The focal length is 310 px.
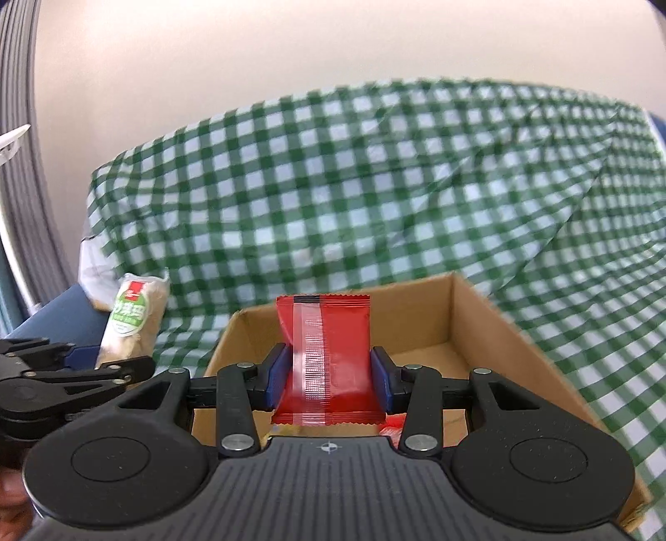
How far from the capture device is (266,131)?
56.5cm

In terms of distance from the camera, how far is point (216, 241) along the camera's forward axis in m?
0.55

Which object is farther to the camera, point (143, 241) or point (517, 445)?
point (143, 241)

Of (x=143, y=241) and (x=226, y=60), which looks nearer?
(x=143, y=241)

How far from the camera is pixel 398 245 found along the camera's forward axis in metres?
0.58

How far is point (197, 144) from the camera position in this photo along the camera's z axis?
22.53 inches

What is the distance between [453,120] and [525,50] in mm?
458

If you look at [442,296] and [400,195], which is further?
[400,195]

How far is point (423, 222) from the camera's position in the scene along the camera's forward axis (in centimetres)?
57.6

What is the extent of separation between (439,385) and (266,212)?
1.801 feet

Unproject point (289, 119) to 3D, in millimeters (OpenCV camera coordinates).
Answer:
(-81, -319, 562)

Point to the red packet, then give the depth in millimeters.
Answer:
(326, 358), 135 millimeters

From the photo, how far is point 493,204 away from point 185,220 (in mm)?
607

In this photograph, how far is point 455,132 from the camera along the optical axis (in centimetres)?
55.6

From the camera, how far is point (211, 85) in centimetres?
64.4

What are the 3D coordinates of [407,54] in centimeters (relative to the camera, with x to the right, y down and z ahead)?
(19.6, -56.6, 61.6)

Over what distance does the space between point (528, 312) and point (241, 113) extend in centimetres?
67.3

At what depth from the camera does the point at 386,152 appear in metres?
0.56
